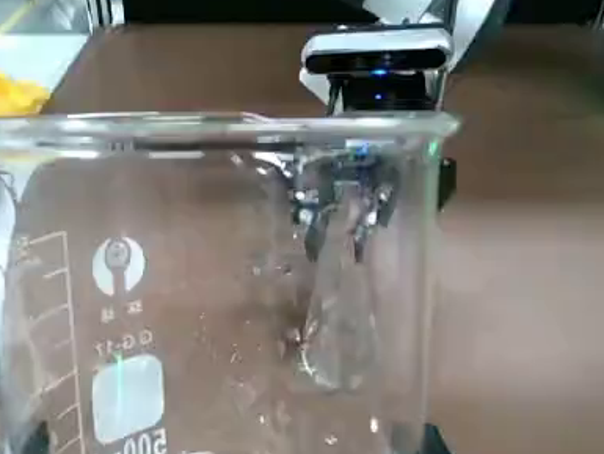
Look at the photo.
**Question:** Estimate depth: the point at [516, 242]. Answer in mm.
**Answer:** 712 millimeters

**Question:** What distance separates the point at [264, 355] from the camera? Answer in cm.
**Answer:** 17.9 centimeters

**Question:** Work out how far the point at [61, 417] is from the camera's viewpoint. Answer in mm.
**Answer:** 149 millimeters

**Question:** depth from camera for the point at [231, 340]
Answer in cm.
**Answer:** 17.5 centimeters

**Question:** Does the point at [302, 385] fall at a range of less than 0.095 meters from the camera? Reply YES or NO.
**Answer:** NO

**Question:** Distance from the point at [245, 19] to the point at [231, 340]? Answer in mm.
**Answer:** 1339 millimeters

